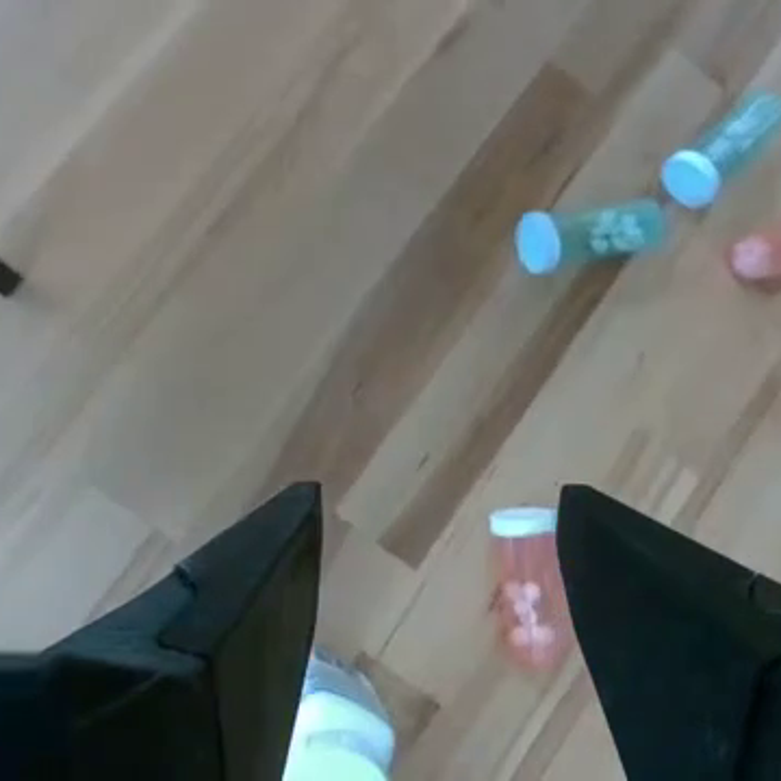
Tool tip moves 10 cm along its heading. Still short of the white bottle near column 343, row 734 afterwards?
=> Nope
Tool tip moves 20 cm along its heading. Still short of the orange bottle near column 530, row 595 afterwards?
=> Nope
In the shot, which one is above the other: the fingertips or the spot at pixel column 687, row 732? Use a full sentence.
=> In the shot, the fingertips are above the spot at pixel column 687, row 732.
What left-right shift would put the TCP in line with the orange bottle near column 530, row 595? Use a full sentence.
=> The horizontal offset in the image from the tool tip to the orange bottle near column 530, row 595 is 51 mm to the right.
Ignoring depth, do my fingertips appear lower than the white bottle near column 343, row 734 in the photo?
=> Nope.
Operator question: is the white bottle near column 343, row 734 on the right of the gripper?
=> Nope
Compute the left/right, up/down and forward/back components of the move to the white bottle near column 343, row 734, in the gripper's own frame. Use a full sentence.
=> In the tool frame, the offset from the fingertips to the white bottle near column 343, row 734 is 25 mm to the left, 125 mm down and 79 mm forward.
